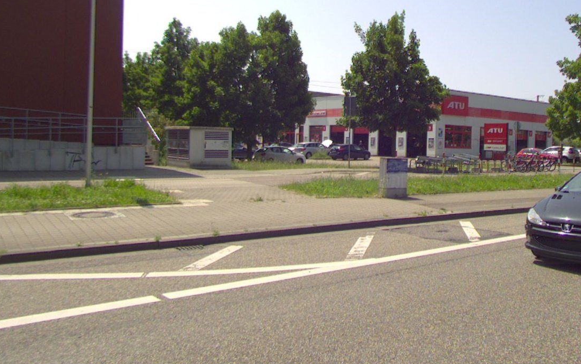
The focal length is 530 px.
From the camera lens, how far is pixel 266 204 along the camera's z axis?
485 inches

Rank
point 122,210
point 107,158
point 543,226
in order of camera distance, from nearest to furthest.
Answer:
1. point 543,226
2. point 122,210
3. point 107,158

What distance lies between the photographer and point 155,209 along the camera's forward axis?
11150mm

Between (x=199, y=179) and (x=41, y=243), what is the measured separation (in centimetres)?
1029

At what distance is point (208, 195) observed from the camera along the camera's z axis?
13944 mm

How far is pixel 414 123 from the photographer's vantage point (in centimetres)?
2805

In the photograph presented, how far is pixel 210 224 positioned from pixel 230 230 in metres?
0.61

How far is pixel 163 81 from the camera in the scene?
39617 mm

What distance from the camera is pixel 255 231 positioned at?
9534 mm

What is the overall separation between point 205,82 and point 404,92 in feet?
38.7

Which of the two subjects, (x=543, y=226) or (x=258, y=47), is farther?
(x=258, y=47)

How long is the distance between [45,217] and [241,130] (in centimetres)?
2340

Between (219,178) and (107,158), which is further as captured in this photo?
(107,158)

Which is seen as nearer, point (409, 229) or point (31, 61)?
point (409, 229)

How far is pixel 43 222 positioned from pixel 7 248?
1.71 meters

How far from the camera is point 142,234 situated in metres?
8.92

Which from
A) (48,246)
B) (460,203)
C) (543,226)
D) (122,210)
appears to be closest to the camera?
(543,226)

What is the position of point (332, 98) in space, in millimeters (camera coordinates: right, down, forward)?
(5392, -10122, 65723)

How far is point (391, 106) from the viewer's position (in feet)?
91.8

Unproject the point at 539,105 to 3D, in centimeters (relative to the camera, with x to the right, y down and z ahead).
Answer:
(3077, -904, 6201)

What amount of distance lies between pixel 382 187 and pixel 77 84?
607 inches

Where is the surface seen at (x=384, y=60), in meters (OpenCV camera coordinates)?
(5.62, -6.92, 30.54)

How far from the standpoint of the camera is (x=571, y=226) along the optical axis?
21.6 feet
